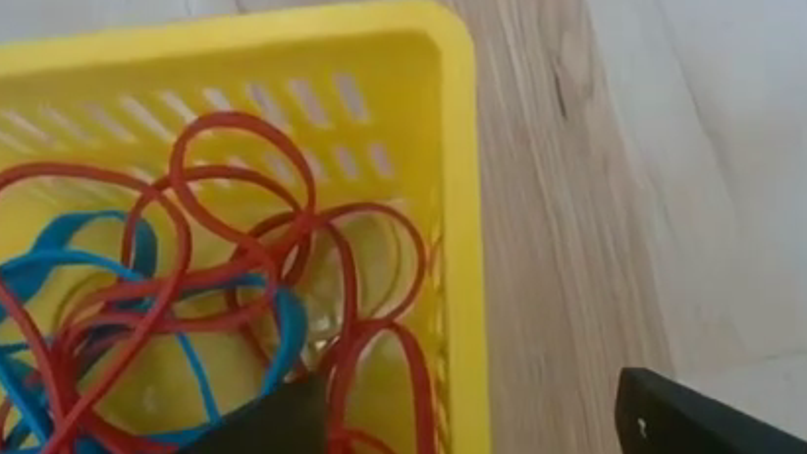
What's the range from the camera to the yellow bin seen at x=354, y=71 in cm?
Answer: Roughly 9.3 cm from the viewpoint.
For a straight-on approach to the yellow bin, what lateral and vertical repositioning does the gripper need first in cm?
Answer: Correction is 2.0 cm to the left and 5.3 cm up.
